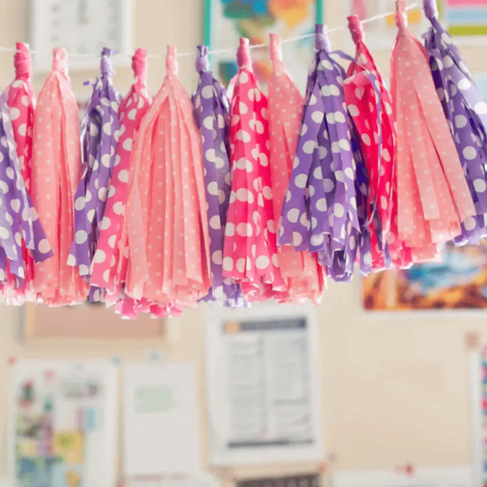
Longest visible extent of the paper tassel at (x=281, y=166) (inches)? A rough figure will do. The longest side of the paper tassel at (x=281, y=166) is approximately 12 inches.
How far is the paper tassel at (x=281, y=166) from me, looking through this camera (inches)? A rough figure will do. Measured from the camera, the paper tassel at (x=281, y=166) is 44 inches away.
